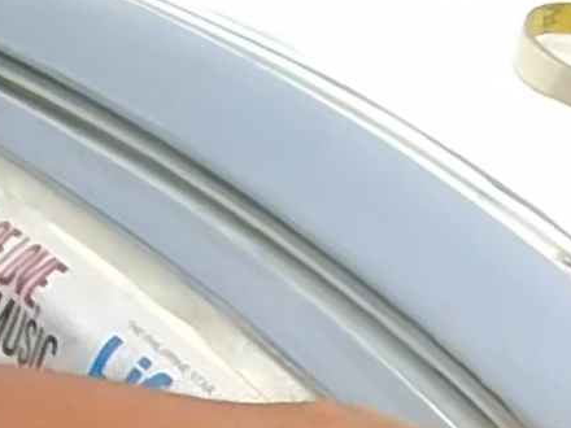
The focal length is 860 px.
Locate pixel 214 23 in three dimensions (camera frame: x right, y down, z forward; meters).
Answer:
(-0.037, -0.103, 0.471)

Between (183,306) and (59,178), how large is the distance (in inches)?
3.80

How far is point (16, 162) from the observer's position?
1.445 ft

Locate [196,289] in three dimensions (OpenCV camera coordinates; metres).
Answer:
(-0.035, 0.031, 0.366)

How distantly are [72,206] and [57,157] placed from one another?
1.08 inches

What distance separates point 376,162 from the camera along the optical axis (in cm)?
40.1

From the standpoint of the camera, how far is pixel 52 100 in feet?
1.593

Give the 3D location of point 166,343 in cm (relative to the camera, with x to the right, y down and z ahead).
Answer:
(-4.8, 5.4, 37.0)

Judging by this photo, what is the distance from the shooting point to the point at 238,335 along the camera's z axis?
1.167ft

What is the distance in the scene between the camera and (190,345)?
14.43 inches

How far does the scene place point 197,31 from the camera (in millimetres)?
465

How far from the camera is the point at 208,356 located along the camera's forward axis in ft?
1.188

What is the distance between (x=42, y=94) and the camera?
49.0 cm

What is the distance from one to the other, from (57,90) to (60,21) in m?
0.054

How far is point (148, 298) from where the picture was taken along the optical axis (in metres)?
0.384

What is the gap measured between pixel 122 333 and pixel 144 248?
0.123 feet

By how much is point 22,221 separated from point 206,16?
5.75 inches
